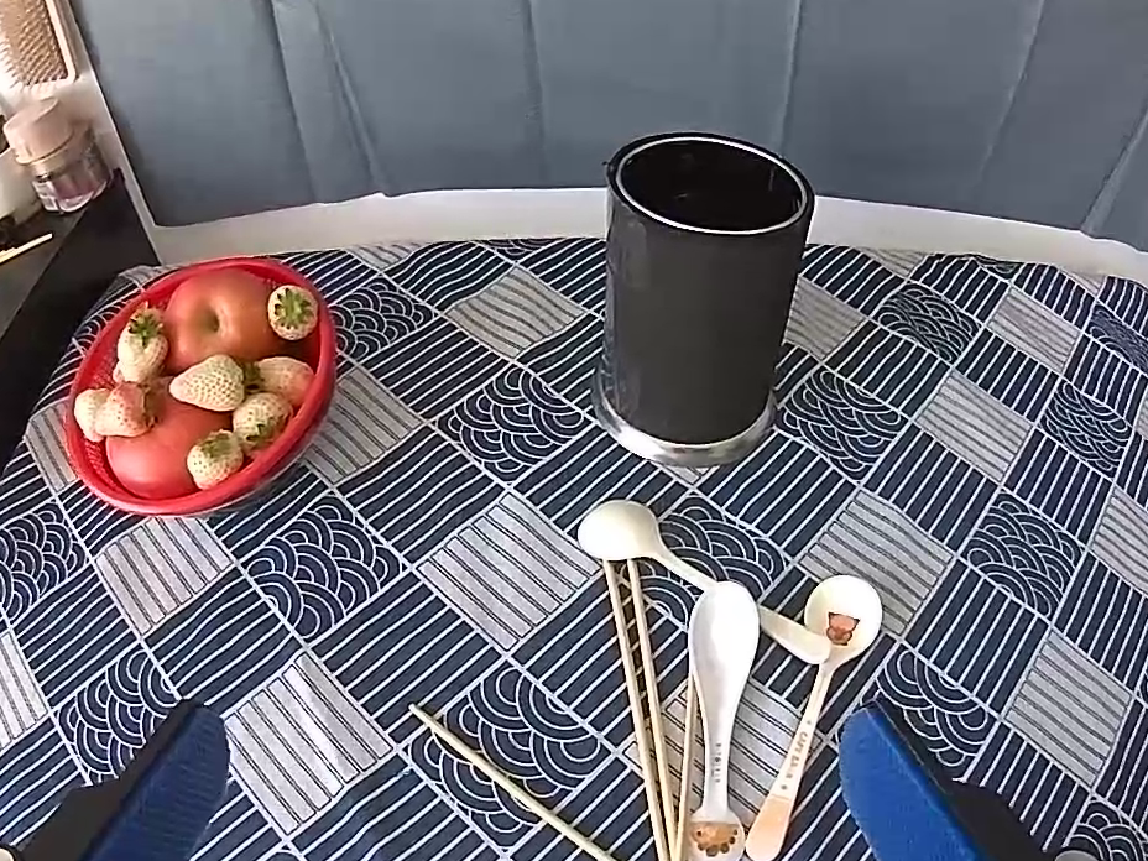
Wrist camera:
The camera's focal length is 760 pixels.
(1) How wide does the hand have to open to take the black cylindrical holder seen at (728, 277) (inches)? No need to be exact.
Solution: Around 4 inches.
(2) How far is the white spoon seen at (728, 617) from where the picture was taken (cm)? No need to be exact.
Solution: Around 36 centimeters.
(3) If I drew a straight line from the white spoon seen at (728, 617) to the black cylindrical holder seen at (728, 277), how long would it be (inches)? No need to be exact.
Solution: Around 7 inches.
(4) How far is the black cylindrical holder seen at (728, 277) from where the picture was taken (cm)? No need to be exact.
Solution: Around 35 centimeters.
